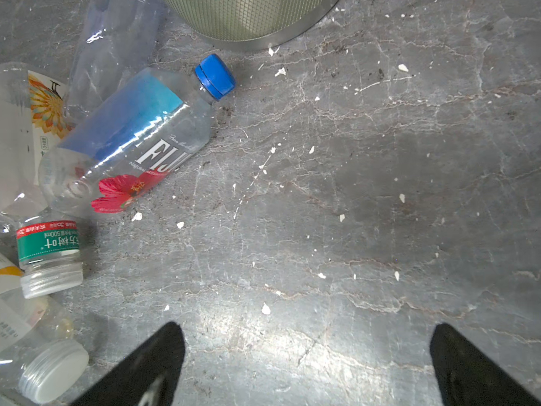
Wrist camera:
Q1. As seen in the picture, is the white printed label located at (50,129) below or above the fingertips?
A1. above

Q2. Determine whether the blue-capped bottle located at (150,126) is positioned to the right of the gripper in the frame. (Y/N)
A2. N

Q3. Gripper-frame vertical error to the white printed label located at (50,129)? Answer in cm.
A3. up by 2.2 centimetres

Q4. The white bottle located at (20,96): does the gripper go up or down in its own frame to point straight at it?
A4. up

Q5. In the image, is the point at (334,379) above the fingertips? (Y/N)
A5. N

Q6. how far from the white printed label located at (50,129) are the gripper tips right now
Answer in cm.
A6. 31.1 centimetres

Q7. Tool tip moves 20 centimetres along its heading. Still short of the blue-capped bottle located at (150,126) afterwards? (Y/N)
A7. N

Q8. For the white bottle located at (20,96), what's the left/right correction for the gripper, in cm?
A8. left by 26.7 centimetres

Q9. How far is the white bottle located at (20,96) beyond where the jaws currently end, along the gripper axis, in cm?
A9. 19.3 centimetres

